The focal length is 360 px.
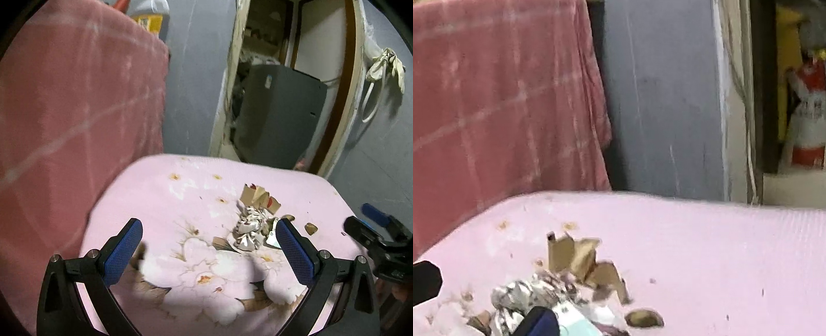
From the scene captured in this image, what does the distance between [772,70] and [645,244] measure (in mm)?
1255

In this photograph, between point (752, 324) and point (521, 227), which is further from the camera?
point (521, 227)

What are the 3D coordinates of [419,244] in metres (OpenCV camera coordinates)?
(-0.224, 0.073, 0.341)

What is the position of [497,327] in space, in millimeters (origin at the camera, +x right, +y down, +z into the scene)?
(-82, 96, 202)

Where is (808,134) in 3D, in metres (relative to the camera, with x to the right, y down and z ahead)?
(0.786, -0.159, 1.356)

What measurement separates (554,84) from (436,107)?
207 millimetres

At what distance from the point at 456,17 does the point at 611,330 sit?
36.5 centimetres

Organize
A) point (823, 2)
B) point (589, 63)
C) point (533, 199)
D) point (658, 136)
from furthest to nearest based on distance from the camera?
point (823, 2), point (658, 136), point (589, 63), point (533, 199)

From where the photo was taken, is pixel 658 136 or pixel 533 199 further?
pixel 658 136

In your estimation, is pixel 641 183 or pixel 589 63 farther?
pixel 641 183

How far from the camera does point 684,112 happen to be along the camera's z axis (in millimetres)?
653

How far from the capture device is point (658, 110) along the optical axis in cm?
67.1

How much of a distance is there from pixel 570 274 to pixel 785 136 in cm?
143.6

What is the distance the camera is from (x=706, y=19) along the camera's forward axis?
22.37 inches

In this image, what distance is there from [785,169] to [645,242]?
1.354 meters

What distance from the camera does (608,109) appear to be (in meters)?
0.714

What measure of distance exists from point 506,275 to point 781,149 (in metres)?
1.441

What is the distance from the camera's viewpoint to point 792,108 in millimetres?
1392

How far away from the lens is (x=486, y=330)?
0.686 feet

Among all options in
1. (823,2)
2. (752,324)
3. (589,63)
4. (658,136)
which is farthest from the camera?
(823,2)

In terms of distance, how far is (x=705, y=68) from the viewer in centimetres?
60.3

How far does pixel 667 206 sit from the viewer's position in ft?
1.042

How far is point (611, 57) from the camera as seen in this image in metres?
0.666
